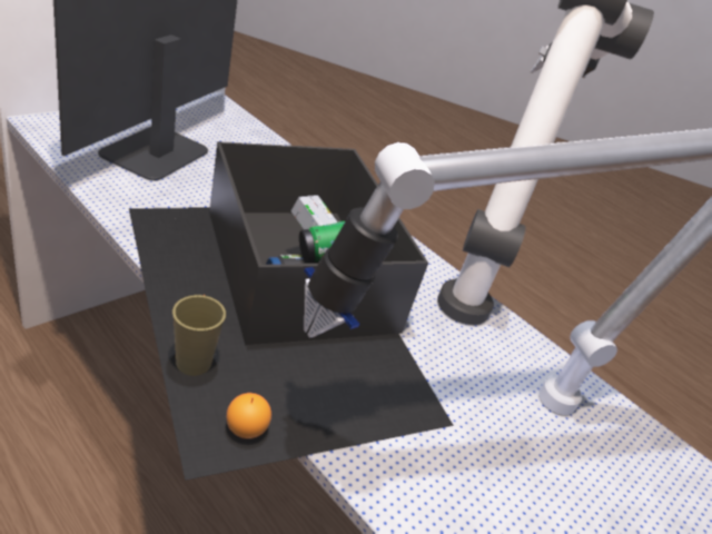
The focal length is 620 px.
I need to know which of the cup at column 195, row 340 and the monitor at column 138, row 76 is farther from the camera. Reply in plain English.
The monitor sits farther back.
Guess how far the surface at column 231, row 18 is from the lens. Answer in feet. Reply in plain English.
Its depth is about 5.0 feet.
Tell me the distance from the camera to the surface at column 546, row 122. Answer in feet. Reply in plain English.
About 3.5 feet from the camera.
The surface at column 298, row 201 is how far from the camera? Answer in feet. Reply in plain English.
Roughly 3.8 feet.
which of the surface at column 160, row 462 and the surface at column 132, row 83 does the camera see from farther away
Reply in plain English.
I think the surface at column 160, row 462.
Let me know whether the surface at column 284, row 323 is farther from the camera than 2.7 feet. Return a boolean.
true
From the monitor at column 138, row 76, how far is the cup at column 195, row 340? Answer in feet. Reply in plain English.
About 2.2 feet.
